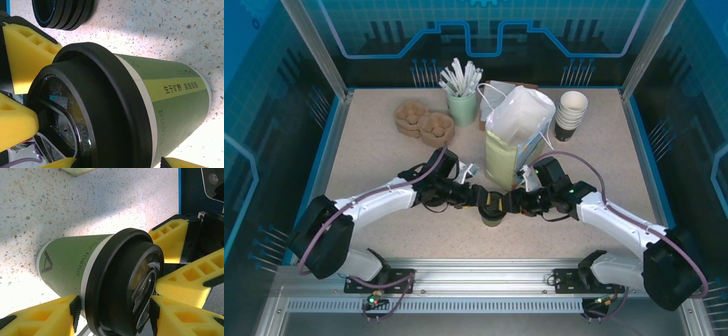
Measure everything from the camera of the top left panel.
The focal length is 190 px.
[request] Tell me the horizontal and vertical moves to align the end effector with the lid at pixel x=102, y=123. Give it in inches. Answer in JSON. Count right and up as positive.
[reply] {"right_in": -0.3, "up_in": 1.1}
